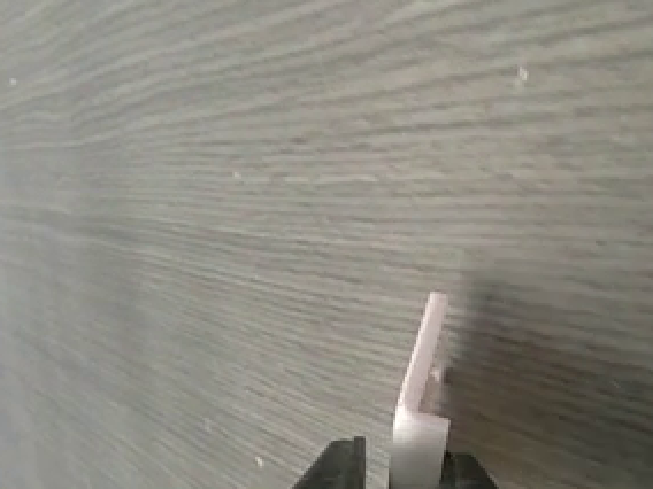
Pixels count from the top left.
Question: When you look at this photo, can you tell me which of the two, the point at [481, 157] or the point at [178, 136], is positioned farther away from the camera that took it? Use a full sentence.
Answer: Seen from the camera, of the point at [481, 157] and the point at [178, 136] the further one is the point at [178, 136].

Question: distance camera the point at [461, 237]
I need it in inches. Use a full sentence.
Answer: In this image, the depth of the point at [461, 237] is roughly 6.2 inches.

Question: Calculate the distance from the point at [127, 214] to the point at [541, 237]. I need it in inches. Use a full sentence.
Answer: Measured in 3D, the distance from the point at [127, 214] to the point at [541, 237] is 7.7 inches.

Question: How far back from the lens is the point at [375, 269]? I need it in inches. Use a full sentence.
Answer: Measured from the camera, the point at [375, 269] is 7.1 inches away.

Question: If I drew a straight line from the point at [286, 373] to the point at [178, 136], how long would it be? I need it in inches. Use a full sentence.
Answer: Going straight from the point at [286, 373] to the point at [178, 136] covers 3.1 inches.

